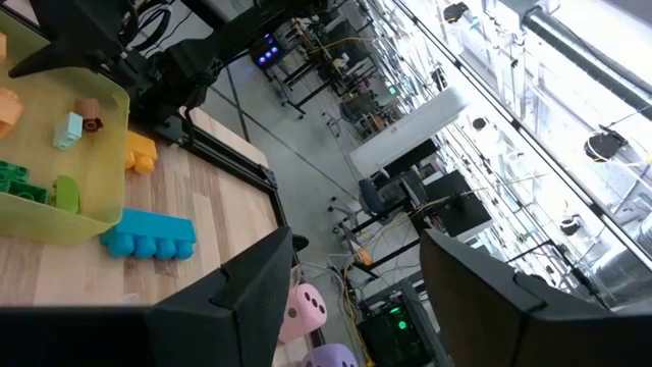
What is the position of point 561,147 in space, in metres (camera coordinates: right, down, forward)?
(3.081, -0.491, 4.297)

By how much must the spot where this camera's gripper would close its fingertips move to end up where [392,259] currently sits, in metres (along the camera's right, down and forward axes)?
(0.734, 0.812, 3.591)

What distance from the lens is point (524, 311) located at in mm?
59

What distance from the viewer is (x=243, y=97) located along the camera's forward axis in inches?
153.36

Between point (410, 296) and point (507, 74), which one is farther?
point (507, 74)

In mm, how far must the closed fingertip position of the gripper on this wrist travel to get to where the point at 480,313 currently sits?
45

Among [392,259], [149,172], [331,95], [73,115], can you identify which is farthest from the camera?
[331,95]

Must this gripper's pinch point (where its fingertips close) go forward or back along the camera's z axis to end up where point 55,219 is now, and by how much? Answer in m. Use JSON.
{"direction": "forward", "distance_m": 0.214}

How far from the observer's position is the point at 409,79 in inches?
211.72

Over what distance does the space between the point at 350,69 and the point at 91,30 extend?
5003 mm

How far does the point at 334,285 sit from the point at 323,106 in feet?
12.449

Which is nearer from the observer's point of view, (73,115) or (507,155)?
(73,115)

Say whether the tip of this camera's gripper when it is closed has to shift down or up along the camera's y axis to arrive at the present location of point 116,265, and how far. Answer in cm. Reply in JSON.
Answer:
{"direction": "down", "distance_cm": 8.2}

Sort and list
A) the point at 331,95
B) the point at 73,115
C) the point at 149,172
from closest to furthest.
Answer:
1. the point at 73,115
2. the point at 149,172
3. the point at 331,95

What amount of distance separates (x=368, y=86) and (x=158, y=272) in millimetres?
5456

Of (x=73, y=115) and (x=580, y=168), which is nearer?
(x=73, y=115)

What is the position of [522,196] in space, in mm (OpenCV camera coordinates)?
(2789, 161, 4691)

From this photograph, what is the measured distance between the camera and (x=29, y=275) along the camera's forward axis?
0.324 m

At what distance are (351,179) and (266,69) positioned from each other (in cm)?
228.3

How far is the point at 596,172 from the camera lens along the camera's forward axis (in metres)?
3.958

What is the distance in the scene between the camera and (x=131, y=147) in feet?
1.651

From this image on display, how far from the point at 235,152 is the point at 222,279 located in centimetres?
78.5

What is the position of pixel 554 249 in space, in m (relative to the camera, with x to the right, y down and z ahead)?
(3.050, 0.857, 4.388)

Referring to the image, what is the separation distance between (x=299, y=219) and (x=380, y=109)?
9.768 feet

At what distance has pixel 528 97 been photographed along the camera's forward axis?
173.44 inches

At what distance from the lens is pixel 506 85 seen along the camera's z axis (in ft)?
14.961

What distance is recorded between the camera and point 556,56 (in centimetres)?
354.8
